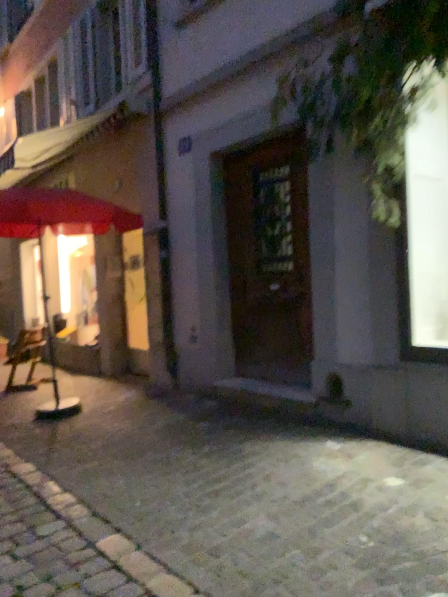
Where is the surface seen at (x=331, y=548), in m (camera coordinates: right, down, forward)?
(0.48, 1.14, 2.22)

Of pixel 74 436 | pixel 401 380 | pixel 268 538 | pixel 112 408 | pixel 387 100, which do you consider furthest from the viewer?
pixel 112 408

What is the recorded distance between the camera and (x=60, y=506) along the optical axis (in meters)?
2.85

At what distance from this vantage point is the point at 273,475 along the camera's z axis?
2963 millimetres

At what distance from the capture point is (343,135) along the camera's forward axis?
3.62m

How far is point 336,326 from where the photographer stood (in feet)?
12.4

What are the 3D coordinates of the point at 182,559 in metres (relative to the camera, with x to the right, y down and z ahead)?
(-0.18, 1.20, 2.24)

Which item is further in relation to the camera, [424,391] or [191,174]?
[191,174]

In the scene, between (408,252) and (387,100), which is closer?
(387,100)

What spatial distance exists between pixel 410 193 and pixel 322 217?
2.16 feet

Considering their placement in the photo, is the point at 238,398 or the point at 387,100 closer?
the point at 387,100

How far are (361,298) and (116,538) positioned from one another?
2.24 metres

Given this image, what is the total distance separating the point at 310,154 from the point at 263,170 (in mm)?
842

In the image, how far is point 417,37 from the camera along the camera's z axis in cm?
289

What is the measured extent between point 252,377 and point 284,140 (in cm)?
221

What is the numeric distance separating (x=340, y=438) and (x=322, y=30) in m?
2.96

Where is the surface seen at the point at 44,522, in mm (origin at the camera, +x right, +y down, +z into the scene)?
(-961, 1240, 2691)

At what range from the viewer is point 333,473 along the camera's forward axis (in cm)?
293

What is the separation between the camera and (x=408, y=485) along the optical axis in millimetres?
2709

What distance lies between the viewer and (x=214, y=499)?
2.75 meters

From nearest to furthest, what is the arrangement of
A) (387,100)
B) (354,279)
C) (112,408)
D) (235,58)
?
(387,100)
(354,279)
(235,58)
(112,408)

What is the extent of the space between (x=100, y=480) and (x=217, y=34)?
400 centimetres

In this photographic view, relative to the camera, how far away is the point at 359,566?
2080mm
